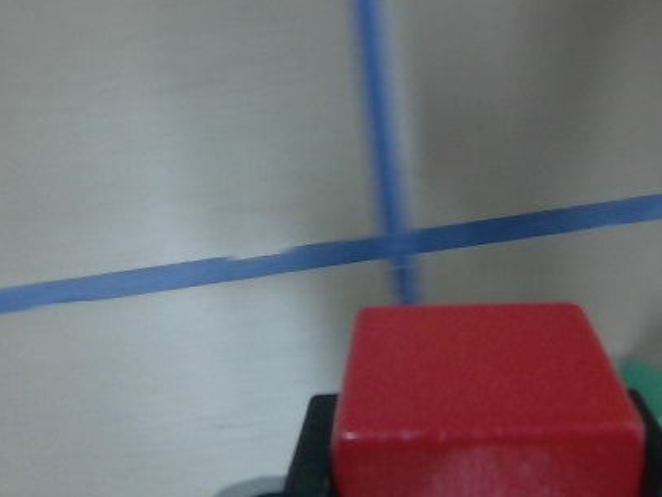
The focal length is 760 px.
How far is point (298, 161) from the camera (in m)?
0.297
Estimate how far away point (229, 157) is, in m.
0.296
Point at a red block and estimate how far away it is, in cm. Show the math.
Pixel: (491, 428)
Opposite edges: (335, 426), (641, 426)
Size in the image = 641 - 335 = 306 px
Real size ~ 4.8 cm
Distance from the camera = focal length * real size / size in the image = 760 * 4.8 / 306 = 11.9 cm
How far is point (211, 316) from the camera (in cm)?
31.0
